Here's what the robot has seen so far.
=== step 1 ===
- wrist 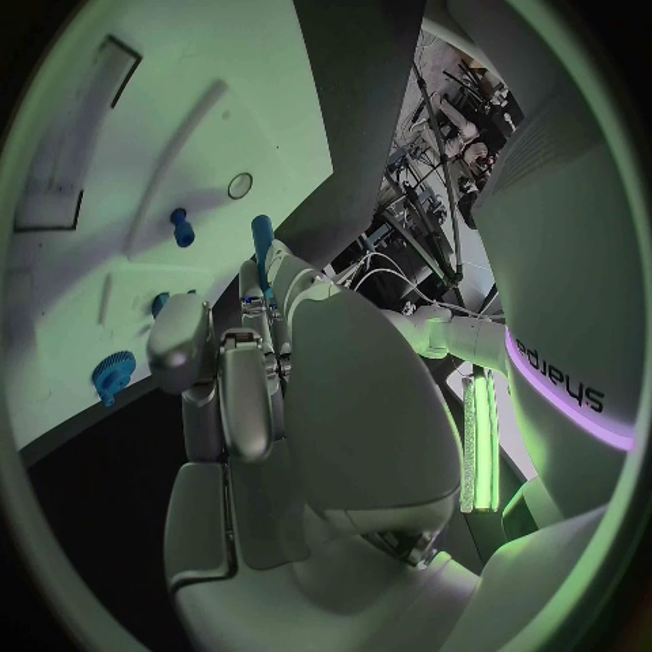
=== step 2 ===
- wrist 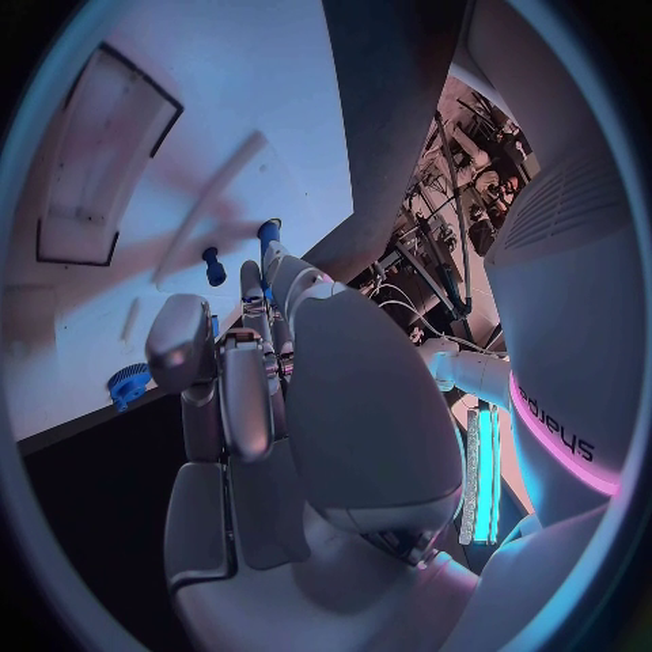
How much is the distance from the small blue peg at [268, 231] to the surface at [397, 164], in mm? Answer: About 177 mm, straight-line.
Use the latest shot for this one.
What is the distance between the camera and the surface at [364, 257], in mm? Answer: Estimated at 506 mm.
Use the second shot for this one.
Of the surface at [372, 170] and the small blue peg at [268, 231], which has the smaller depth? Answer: It's the small blue peg at [268, 231].
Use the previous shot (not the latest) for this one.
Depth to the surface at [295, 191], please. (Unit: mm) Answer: Maybe 187 mm.
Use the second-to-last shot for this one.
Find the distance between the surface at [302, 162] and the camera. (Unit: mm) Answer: Close to 154 mm.
